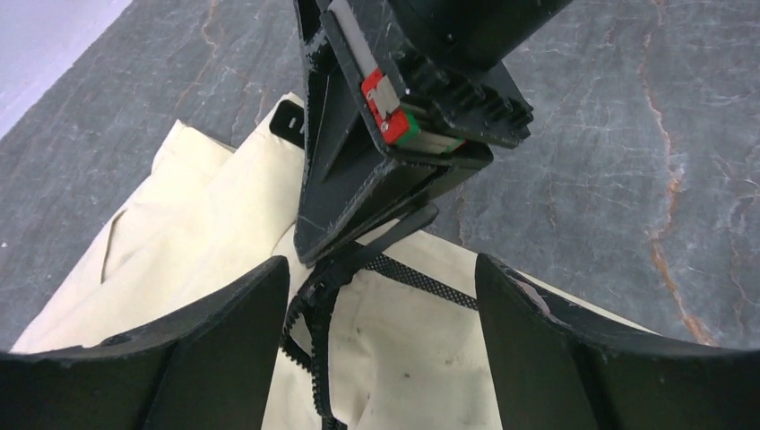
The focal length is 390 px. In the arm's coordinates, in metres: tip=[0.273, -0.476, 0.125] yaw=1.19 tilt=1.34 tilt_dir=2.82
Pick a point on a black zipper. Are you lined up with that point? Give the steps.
Black zipper: at (320, 325)
Spot straight below the gripper: (399, 286)
Offset right in the picture ≈ -0.034 m
Offset up in the picture ≈ -0.017 m
Picture right, in the arm's axes = (cos(yaw), sin(yaw)) = (cos(1.19), sin(1.19)) = (0.372, 0.928)
Picture up, in the arm's axes = (-sin(yaw), cos(yaw)) = (-0.928, 0.372)
Move = offset right × picture right + offset up × picture up = -0.034 × (0.372, 0.928) + (-0.017) × (-0.928, 0.372) = (0.003, -0.038) m
Goal = tip + move = (0.273, -0.476) + (0.003, -0.038) = (0.276, -0.514) m
Distance to move = √(0.003² + (-0.038)²) = 0.038 m
Lined up (within 0.02 m)? 0.038 ≥ 0.02, so no
